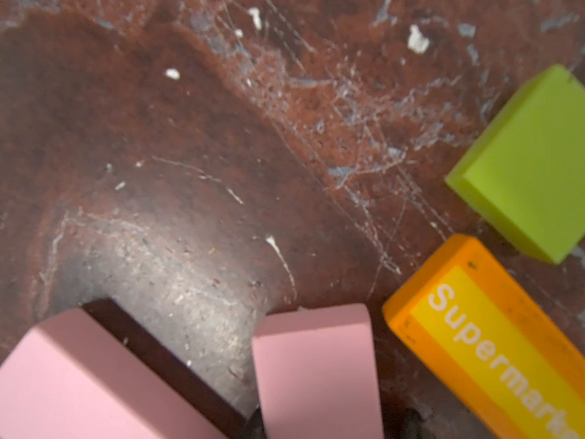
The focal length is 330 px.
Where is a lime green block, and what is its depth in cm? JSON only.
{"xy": [555, 158], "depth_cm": 7.4}
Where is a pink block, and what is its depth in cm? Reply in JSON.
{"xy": [81, 410], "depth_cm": 8.3}
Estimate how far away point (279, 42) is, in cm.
8.6
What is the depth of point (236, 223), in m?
0.092
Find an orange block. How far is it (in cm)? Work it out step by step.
Position in the image: (467, 319)
Edge pixels: (462, 399), (549, 319)
Size in pixels = sqrt((549 - 462)^2 + (399 - 319)^2) = 118 px
Real size: about 2.8 cm
Distance from the camera = focal length * real size / size in pixels = 330 * 2.8 / 118 = 7.8 cm
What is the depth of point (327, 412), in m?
0.082
